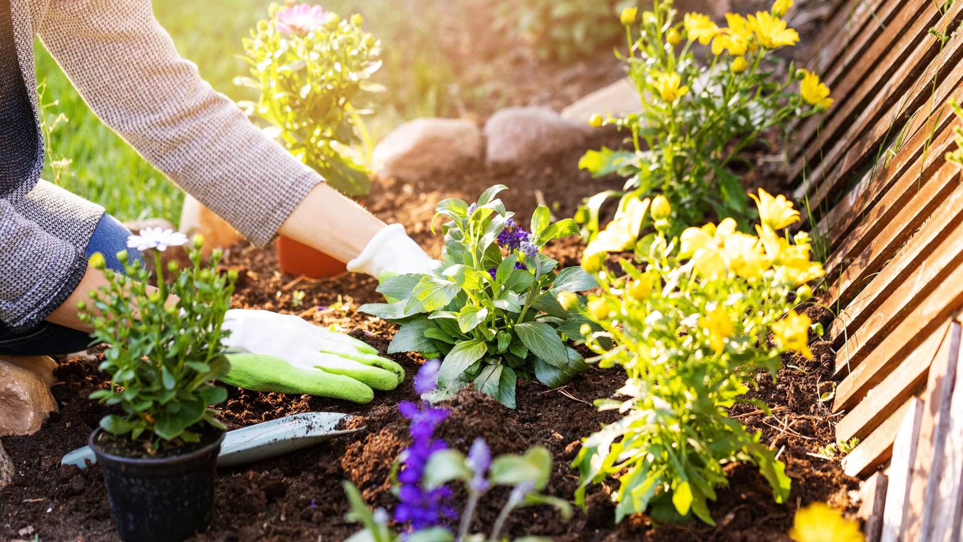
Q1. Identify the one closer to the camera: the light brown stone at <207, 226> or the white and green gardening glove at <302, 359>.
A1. That would be the white and green gardening glove.

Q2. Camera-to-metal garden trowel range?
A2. Roughly 106 centimeters.

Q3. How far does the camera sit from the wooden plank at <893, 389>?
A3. Its depth is about 99 centimeters.

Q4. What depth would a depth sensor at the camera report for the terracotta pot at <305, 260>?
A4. 146 centimeters from the camera.

